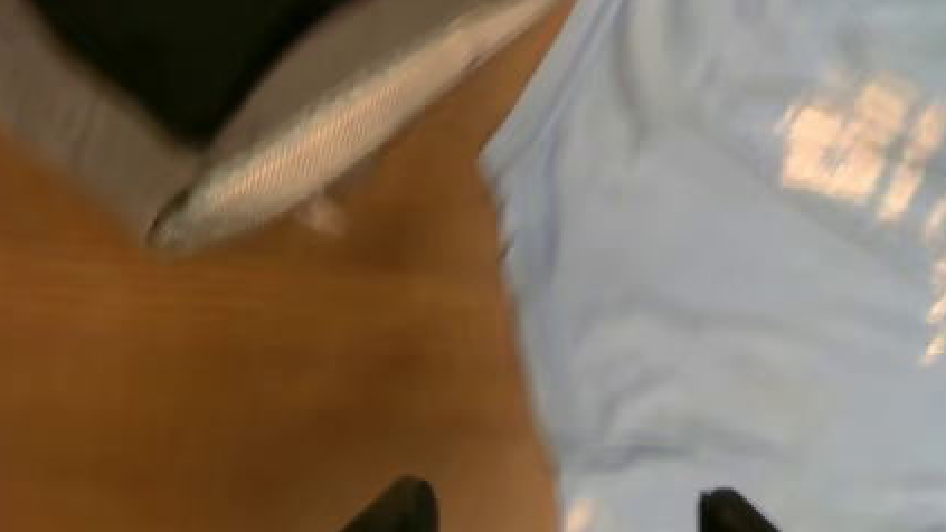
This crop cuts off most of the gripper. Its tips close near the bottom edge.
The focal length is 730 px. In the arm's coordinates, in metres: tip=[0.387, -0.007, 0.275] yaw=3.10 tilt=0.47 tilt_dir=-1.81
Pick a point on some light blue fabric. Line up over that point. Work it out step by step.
Light blue fabric: at (884, 155)
Where the gripper would land: (516, 327)
Gap right in the image ≈ 0.199 m
Gap up in the image ≈ 0.093 m
Image right, in the arm's axes = (cos(yaw), sin(yaw)) = (cos(3.10), sin(3.10)) = (-0.999, 0.042)
Image up, in the arm's axes = (-sin(yaw), cos(yaw)) = (-0.042, -0.999)
Move = gap right × image right + gap up × image up = 0.199 × (-0.999, 0.042) + 0.093 × (-0.042, -0.999) = (-0.203, -0.085) m
Goal = tip + move = (0.387, -0.007) + (-0.203, -0.085) = (0.184, -0.092) m
Distance to move = √((-0.203)² + (-0.085)²) = 0.220 m
Lined up before the move (within 0.02 m)? 0.220 ≥ 0.02, so no
